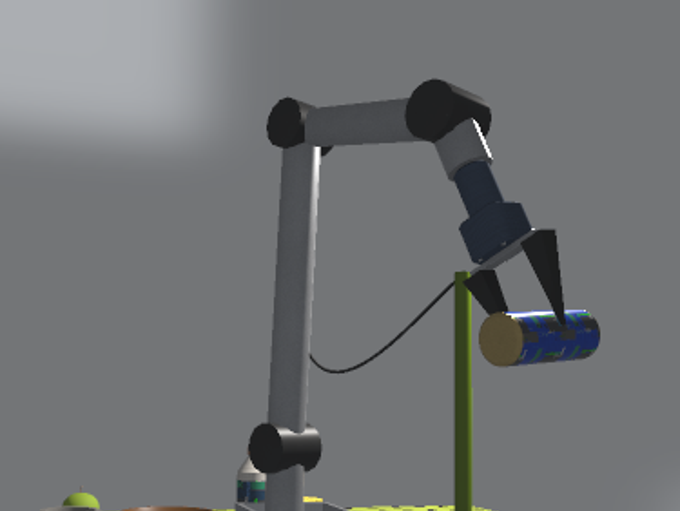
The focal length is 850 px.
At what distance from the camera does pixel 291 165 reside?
1.139 meters

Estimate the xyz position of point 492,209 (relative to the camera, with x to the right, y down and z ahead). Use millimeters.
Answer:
(155, -46, 904)

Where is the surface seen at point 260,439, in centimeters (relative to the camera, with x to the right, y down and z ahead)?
(-10.3, 23.9, 109.3)

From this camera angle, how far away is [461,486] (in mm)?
1378

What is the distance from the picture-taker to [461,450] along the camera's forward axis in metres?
1.388

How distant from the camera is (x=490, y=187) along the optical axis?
0.930 m

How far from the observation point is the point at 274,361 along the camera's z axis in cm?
111.0

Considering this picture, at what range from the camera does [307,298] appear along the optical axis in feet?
3.679

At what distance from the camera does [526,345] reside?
32.59 inches

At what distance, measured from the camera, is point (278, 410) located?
1.094 meters
